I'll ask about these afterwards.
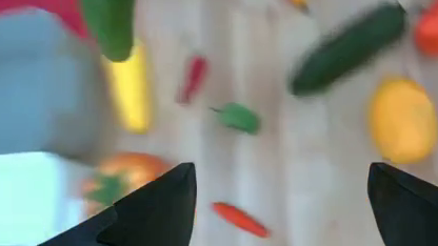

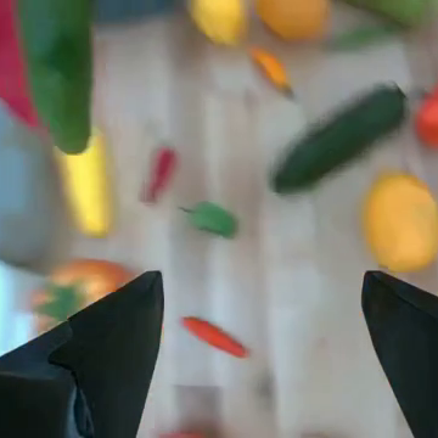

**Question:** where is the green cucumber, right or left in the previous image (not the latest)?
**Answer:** right

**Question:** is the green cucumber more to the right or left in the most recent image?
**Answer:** right

